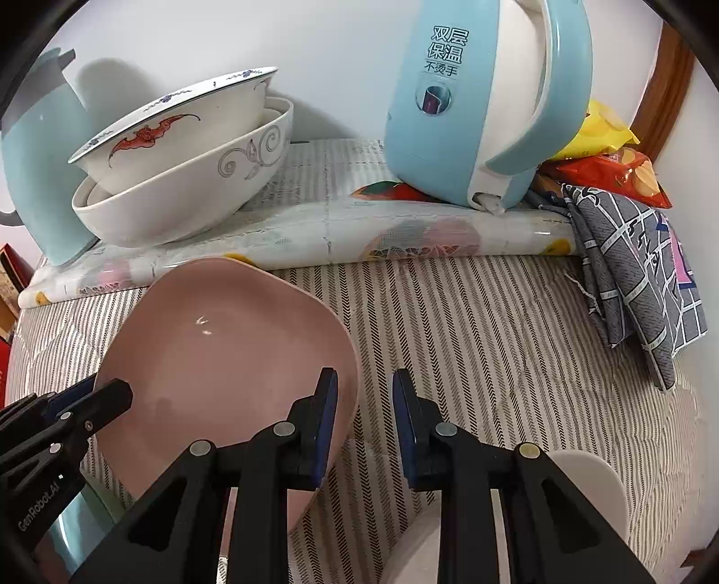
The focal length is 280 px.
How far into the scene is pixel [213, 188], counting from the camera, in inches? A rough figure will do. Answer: 5 inches.
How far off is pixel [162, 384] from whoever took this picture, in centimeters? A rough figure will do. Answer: 13 centimeters.
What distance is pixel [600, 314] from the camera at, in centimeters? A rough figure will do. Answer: 17 centimeters.
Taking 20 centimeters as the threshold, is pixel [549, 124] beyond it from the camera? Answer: Nope.
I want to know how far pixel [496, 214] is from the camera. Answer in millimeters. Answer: 176 millimeters.
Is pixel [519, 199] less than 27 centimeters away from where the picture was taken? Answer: Yep.
